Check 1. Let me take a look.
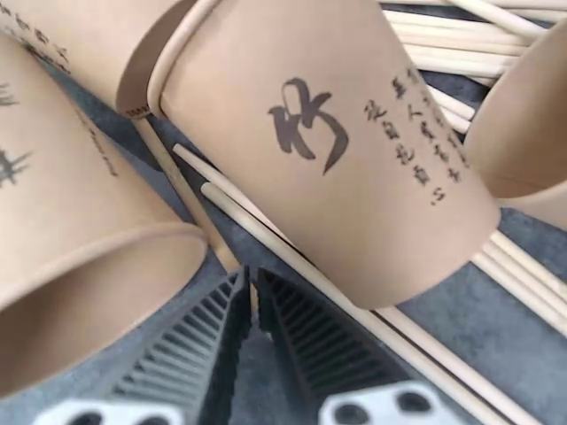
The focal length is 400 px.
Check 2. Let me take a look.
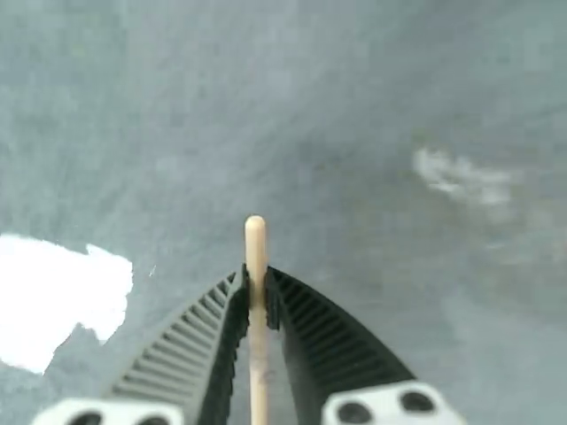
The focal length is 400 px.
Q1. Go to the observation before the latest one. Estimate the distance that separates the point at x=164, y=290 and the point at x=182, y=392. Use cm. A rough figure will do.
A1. The distance is about 6 centimetres.

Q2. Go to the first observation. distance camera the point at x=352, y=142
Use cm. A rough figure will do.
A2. It's 9 centimetres away.

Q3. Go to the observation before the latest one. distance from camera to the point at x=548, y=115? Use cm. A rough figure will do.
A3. The camera is 15 centimetres from the point at x=548, y=115.

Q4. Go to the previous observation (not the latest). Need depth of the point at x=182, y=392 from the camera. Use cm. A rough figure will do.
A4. Somewhere near 8 centimetres.

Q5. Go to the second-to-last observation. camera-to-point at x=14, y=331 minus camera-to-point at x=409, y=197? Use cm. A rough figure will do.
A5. I'd say 3 centimetres.

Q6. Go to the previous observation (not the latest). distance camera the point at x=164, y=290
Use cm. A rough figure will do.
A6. About 13 centimetres.

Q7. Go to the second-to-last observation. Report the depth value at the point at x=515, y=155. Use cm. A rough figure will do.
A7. The depth is 15 centimetres.

